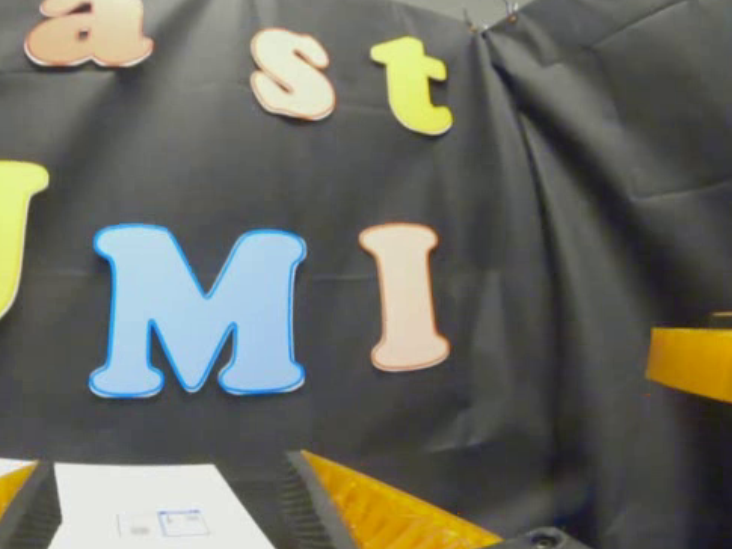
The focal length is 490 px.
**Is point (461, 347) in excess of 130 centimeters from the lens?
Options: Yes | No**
No

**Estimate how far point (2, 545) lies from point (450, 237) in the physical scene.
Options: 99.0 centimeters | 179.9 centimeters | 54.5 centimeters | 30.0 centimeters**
99.0 centimeters

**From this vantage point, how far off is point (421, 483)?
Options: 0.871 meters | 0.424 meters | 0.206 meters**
0.871 meters

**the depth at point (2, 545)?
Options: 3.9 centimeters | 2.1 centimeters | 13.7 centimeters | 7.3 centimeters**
7.3 centimeters

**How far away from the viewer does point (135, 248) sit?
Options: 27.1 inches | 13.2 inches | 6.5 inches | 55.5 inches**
27.1 inches

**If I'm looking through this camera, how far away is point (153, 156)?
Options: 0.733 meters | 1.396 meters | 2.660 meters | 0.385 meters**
0.733 meters

